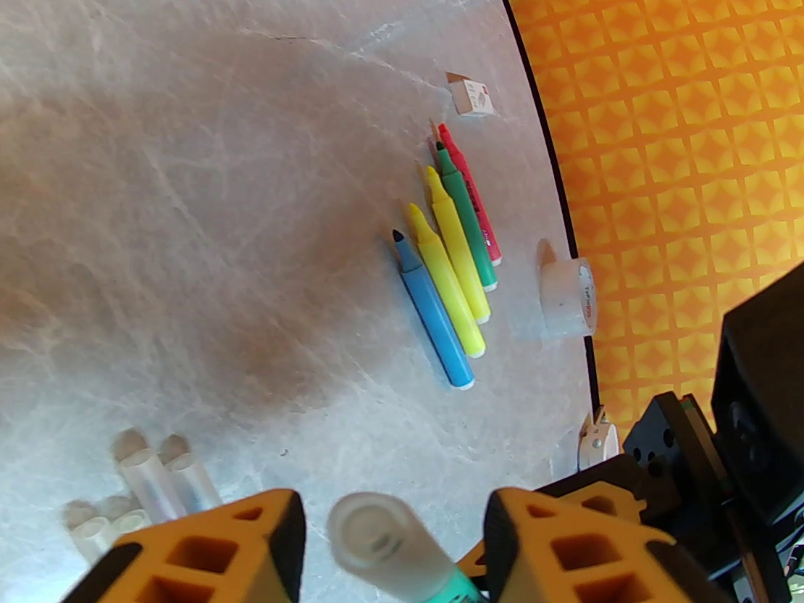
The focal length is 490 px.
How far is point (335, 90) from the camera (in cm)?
27.6
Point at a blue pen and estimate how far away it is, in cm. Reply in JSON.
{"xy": [416, 277], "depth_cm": 29.5}
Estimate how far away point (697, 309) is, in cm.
62.8
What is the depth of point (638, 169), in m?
0.652
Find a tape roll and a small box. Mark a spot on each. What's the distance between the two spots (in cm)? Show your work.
Tape roll: pixel (568, 284), depth ≈ 49.9 cm
Small box: pixel (471, 96), depth ≈ 40.8 cm
Difference across the image ≈ 20.9 cm
Depth difference = 49.9 - 40.8 = 9.1 cm
Distance = √(difference across the image² + depth difference²) = √(20.9² + 9.1²) = 22.8 cm
